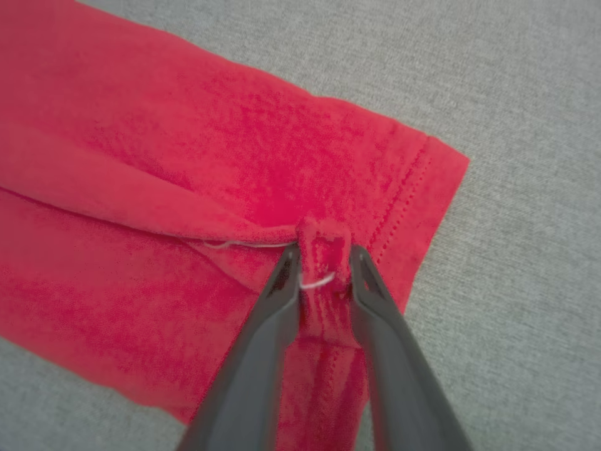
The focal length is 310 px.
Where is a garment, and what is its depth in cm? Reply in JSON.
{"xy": [118, 151], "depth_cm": 12.0}
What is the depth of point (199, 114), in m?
0.124
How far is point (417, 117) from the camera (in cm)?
13.7
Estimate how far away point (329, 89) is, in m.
0.140
